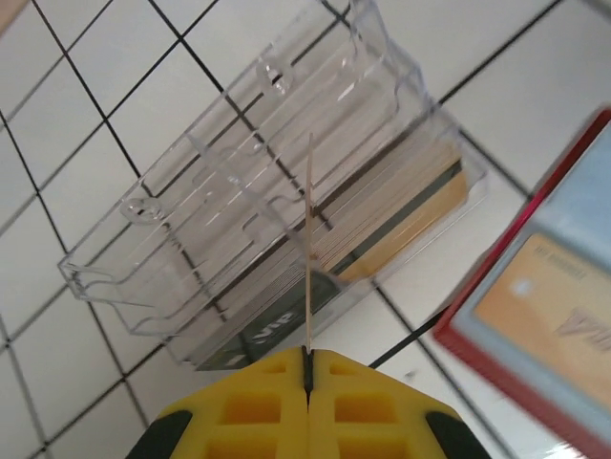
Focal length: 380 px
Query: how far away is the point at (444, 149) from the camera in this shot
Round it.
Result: 18 centimetres
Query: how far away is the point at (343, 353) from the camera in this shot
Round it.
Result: 24 centimetres
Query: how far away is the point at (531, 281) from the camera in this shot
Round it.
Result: 19 centimetres
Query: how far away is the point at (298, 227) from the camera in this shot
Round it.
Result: 26 centimetres
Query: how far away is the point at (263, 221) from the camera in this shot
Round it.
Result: 27 centimetres
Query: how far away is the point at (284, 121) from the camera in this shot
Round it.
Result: 27 centimetres
